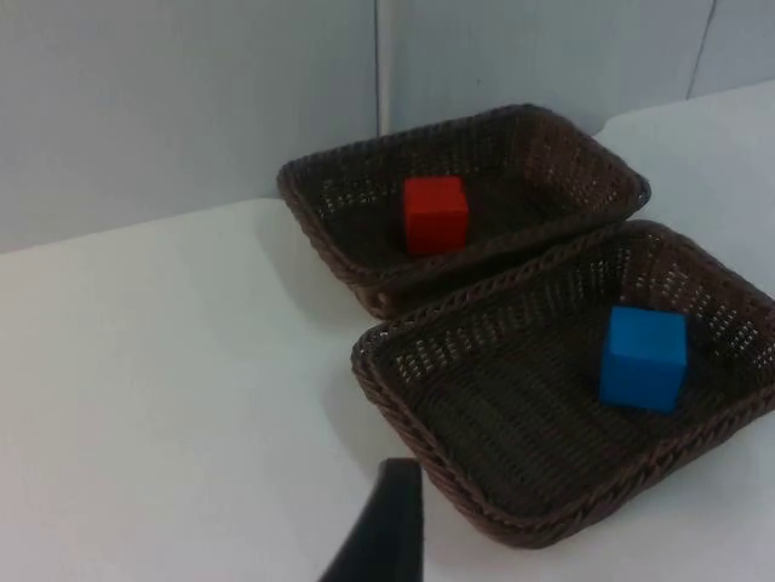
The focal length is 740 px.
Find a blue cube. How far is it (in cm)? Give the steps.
Position in the image: (642, 357)
Opposite edges: (638, 407), (650, 310)
Span in pixels = √((650 − 638)² + (407 − 310)²) = 98 px
Real span ≈ 6.9 cm
Depth = focal length × real span / span in pixels = 740 × 6.9 / 98 = 52.1 cm
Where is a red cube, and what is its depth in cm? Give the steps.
Position in the image: (435, 215)
Opposite edges: (405, 215), (468, 215)
Span in pixels = 468 − 405 = 63 px
Real span ≈ 5.3 cm
Depth = focal length × real span / span in pixels = 740 × 5.3 / 63 = 62.3 cm
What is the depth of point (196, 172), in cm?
70.5
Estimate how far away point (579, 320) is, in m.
0.60
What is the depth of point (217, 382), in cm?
57.0
